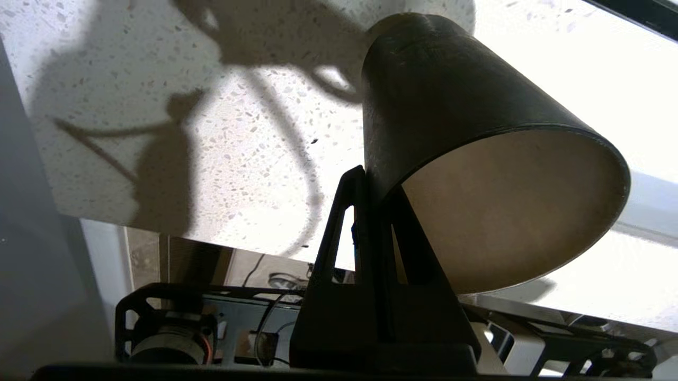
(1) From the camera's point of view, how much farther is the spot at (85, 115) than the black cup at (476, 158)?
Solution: It's 5.5 centimeters deeper.
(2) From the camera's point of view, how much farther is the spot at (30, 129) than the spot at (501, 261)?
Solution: It's 8.5 centimeters deeper.
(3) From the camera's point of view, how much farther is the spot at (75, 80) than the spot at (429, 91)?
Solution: It's 10.1 centimeters deeper.
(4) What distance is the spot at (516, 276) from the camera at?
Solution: 14.1 centimeters, roughly.
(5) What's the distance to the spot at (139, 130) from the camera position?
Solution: I'd estimate 23.4 centimeters.
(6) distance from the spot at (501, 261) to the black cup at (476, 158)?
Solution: That's roughly 5.3 centimeters.
